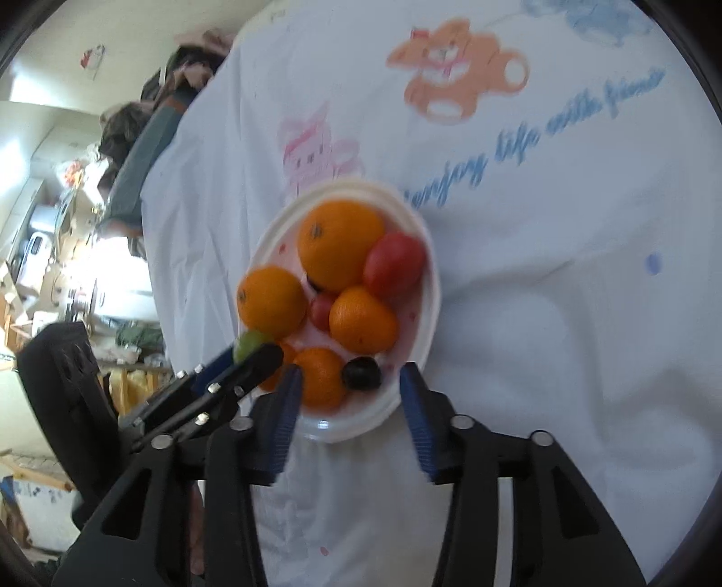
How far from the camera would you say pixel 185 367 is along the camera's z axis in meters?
0.35

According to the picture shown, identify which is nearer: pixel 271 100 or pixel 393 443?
pixel 393 443

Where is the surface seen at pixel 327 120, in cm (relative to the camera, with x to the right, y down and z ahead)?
(-2.3, -18.3, 24.0)

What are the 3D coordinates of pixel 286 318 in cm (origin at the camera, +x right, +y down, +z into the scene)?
(-4.9, 1.4, 21.3)

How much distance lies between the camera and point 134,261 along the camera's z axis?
1.99m

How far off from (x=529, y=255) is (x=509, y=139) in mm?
75

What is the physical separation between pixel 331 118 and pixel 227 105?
322 mm

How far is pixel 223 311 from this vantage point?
11.98 inches

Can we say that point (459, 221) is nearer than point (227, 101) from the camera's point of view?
Yes

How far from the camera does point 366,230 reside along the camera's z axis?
16.3 cm

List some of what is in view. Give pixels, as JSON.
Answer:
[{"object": "cluttered shelves", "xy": [54, 235]}]

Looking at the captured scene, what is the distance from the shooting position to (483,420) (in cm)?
12.4

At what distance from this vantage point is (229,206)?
33.5 centimetres

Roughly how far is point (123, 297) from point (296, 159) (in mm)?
2486

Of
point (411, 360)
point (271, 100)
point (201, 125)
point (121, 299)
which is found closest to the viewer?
point (411, 360)

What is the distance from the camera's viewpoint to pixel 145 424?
13.0cm

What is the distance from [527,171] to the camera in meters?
0.12

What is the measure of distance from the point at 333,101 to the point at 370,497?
35.6 cm
